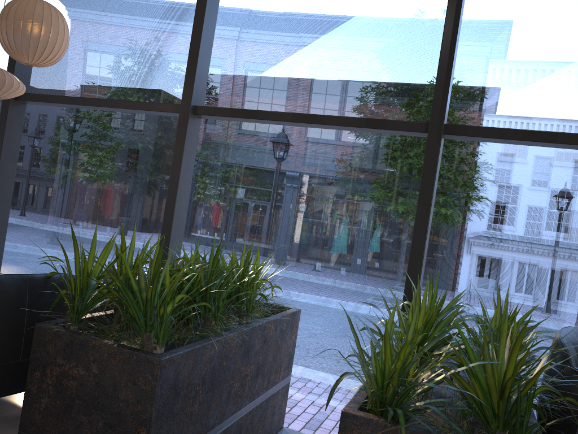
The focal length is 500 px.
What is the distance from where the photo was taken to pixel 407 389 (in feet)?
5.91

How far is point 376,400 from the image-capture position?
1.80 m

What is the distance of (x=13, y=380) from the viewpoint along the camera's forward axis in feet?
7.86

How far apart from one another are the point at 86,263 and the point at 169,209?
1.96m

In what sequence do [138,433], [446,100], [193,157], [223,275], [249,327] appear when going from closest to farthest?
[138,433] → [249,327] → [223,275] → [446,100] → [193,157]

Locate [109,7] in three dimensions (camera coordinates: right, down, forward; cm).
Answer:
(-174, -202, 484)

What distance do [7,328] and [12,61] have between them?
143 inches

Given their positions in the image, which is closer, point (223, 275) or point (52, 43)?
point (223, 275)

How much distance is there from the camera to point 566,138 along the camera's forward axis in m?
3.29

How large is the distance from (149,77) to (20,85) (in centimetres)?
112

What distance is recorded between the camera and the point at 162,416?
84.7 inches

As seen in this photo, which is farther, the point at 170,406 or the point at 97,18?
the point at 97,18

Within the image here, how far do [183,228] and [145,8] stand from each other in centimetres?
211

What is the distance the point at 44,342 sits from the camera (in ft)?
7.53

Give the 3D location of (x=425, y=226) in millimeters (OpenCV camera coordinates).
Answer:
(957, 65, 3514)

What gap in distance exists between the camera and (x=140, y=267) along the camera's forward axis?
7.39ft

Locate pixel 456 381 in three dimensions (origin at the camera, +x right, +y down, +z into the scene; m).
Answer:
(0.62, 0.60, 1.84)

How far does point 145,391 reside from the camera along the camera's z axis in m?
2.10

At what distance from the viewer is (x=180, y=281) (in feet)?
8.43

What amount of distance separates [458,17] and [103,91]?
3247 mm

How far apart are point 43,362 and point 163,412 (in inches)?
24.7

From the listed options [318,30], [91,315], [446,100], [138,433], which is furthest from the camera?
[318,30]

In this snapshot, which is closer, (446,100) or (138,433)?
(138,433)
